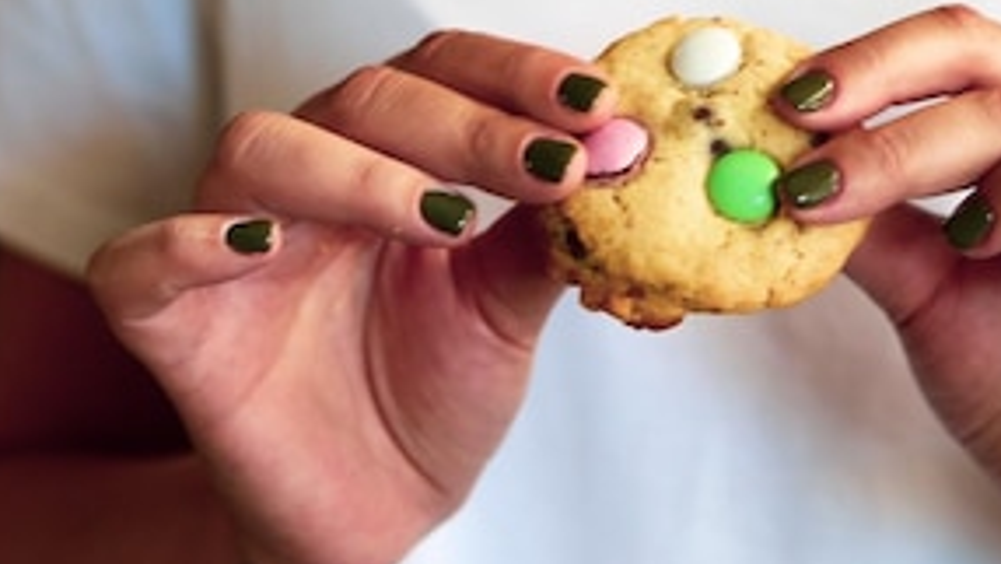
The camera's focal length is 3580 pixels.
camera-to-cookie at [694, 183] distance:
724 millimeters.
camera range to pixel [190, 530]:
832 millimeters.
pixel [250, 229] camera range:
728 millimeters.
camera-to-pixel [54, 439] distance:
898 millimeters.
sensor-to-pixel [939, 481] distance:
826 millimeters.
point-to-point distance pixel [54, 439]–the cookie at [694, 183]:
250 millimeters.
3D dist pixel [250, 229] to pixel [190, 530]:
130 millimeters.
